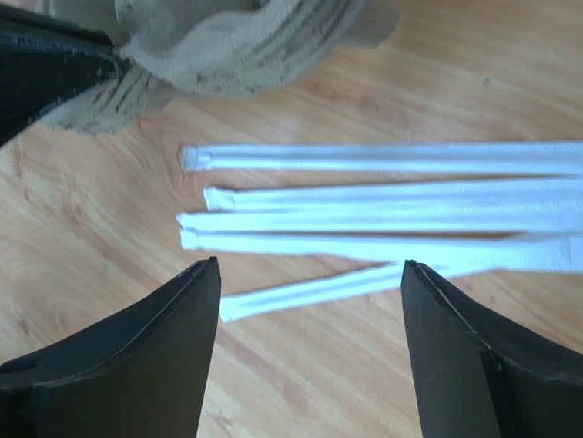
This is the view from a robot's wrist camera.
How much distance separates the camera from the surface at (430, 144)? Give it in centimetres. 22.0 cm
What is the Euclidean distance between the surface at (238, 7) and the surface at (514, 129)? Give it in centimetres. 12.2 cm
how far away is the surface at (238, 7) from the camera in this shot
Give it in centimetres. 19.8 cm
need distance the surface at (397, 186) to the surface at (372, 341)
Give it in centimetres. 8.6 cm
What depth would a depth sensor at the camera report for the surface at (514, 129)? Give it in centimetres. 19.9 cm
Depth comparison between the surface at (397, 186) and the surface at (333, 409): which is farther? The surface at (333, 409)
